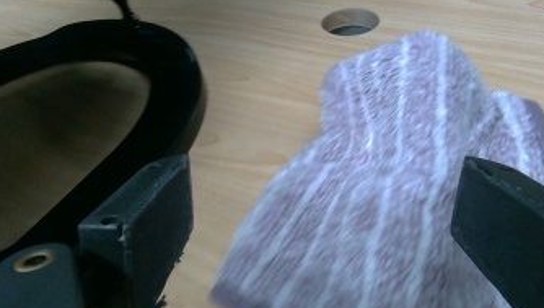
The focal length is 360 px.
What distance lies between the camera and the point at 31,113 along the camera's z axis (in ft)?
0.94

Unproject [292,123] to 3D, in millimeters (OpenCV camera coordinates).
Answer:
(13, -20, 230)

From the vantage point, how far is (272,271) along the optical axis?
0.12 meters

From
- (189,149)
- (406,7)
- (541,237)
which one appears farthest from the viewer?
(406,7)

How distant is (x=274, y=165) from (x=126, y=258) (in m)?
0.14

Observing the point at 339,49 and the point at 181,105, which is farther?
the point at 339,49

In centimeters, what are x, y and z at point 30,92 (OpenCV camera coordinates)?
(-20.4, -5.2, 30.8)

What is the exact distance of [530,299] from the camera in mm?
65

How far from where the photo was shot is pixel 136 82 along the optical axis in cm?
29.3

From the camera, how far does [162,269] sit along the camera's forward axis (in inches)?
3.24

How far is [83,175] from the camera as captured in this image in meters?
0.23

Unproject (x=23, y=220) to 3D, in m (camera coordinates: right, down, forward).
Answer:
(-0.143, 0.039, 0.209)

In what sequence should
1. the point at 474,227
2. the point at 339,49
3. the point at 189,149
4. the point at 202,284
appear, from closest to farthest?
the point at 474,227, the point at 202,284, the point at 189,149, the point at 339,49

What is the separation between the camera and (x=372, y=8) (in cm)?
31.8

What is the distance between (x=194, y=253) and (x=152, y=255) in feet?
0.34

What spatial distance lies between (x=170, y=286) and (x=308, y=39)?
0.722 ft

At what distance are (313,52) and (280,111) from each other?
74 millimetres

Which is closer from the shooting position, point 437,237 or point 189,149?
point 437,237

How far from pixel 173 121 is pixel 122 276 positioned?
17.2 cm

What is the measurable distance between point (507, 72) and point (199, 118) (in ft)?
0.69

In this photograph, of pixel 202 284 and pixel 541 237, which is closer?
pixel 541 237

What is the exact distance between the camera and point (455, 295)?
0.344 ft

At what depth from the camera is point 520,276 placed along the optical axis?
6.8 cm
